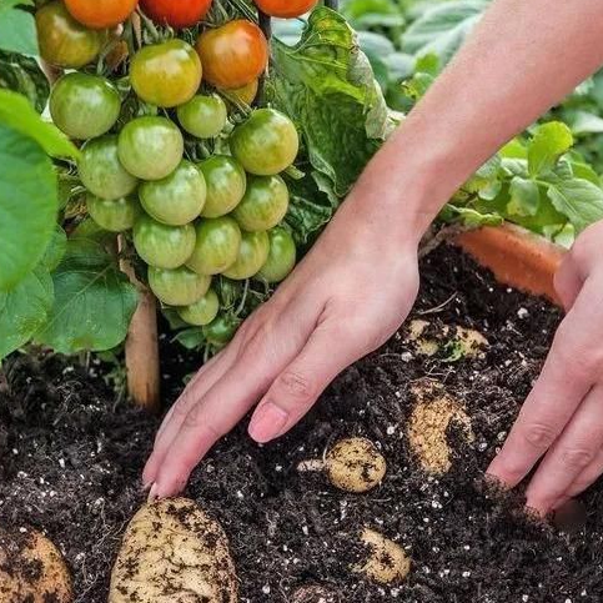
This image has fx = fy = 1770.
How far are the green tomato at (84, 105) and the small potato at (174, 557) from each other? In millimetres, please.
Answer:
223
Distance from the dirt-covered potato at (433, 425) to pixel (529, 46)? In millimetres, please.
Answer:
200
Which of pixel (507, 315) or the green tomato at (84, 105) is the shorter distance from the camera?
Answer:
green tomato at (84, 105)
